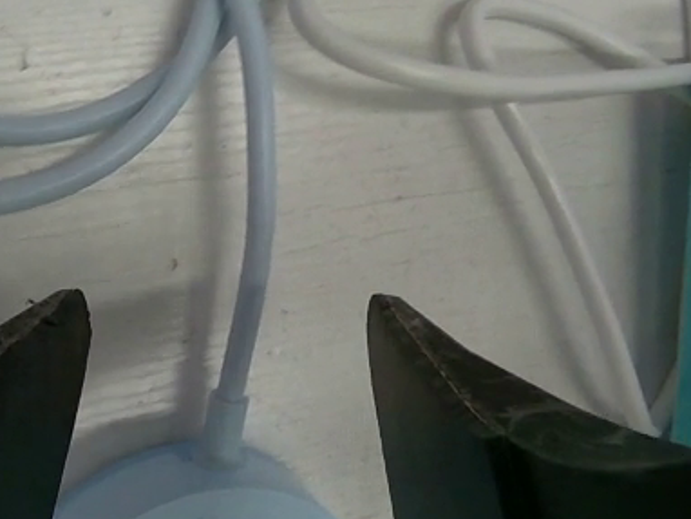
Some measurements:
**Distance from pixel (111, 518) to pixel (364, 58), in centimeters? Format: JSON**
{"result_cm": 12.5}

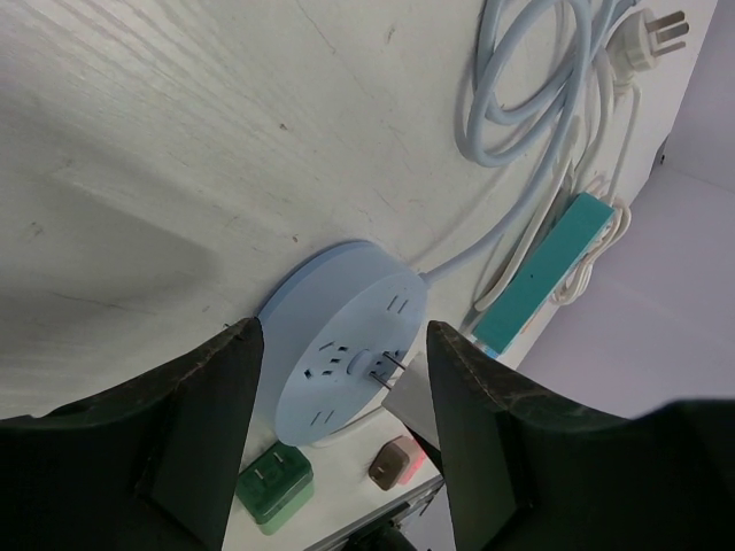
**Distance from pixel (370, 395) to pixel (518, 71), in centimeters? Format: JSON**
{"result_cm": 19.1}

